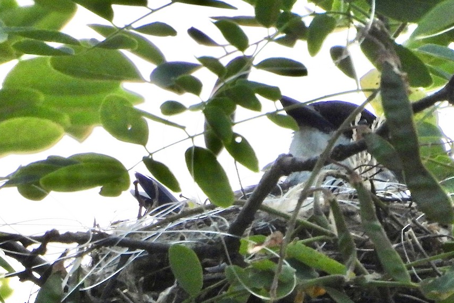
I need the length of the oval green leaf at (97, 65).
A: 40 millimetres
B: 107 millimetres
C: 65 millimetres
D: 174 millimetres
A: 40 millimetres
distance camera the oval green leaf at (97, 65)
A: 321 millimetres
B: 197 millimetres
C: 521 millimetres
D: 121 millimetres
C: 521 millimetres
